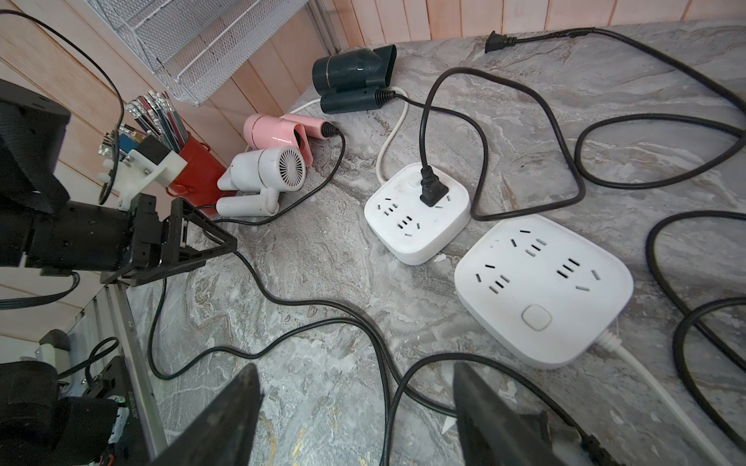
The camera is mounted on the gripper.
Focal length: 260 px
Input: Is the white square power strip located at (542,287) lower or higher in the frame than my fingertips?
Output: Higher.
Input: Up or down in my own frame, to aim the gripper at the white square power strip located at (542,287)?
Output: Down.
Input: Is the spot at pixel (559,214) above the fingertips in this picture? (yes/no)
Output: Yes.
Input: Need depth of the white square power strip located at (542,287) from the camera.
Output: 199 mm.
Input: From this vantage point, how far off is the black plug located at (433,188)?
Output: 265 mm.
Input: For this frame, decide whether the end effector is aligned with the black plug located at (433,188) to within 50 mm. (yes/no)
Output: No.
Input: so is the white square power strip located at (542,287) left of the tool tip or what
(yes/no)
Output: No.
